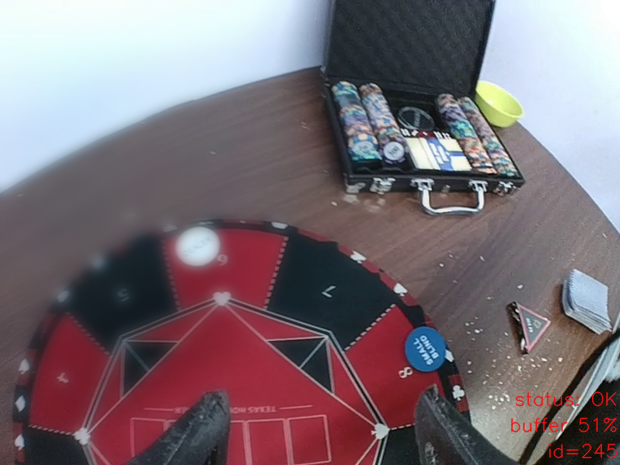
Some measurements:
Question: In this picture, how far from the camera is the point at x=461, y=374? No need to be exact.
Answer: 0.31 metres.

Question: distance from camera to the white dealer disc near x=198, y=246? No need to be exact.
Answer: 0.34 metres.

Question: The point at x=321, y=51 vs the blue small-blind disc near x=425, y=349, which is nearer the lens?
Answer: The blue small-blind disc near x=425, y=349.

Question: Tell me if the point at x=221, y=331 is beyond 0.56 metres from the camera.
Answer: Nope.

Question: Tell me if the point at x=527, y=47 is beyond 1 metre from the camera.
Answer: Nope.

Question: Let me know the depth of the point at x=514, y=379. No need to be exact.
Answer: 0.31 metres.

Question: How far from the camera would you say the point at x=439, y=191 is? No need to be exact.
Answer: 0.43 metres.

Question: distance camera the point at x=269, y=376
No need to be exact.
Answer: 0.28 metres.

